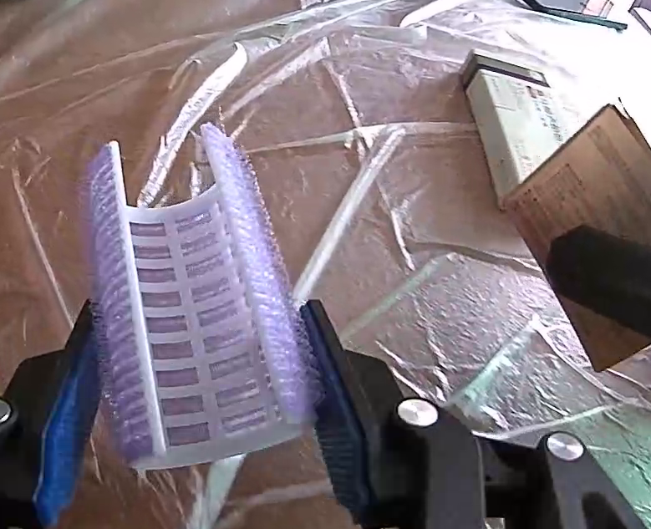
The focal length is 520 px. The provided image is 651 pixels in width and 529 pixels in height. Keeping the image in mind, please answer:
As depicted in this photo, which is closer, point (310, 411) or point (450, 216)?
point (310, 411)

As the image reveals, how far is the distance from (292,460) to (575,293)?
0.090 meters

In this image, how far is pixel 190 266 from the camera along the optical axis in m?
0.098

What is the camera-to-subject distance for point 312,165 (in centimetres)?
19.9

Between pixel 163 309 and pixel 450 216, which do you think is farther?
pixel 450 216

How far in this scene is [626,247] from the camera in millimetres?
109

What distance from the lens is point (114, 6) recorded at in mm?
217

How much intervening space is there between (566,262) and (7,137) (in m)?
0.194

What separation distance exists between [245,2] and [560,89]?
197mm

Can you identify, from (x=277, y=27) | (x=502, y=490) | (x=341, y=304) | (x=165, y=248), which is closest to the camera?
(x=502, y=490)

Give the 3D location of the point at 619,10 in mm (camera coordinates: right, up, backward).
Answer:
(299, 220, -392)

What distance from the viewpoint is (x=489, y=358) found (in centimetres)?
18.0

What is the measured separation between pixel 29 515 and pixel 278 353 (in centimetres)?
5.0

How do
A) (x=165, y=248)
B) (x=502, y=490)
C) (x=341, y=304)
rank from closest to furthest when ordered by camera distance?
(x=502, y=490) → (x=165, y=248) → (x=341, y=304)

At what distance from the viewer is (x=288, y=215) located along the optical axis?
0.185m

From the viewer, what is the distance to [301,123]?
209 mm

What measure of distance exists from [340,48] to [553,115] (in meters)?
0.116

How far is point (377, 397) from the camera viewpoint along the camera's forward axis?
9.0cm

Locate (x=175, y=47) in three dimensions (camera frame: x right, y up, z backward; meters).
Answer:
(-0.066, 0.099, -0.213)

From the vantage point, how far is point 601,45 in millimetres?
344

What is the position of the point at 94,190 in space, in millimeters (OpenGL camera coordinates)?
(-49, 15, -102)

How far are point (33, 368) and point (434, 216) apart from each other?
6.29 inches

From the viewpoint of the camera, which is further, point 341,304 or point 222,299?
point 341,304
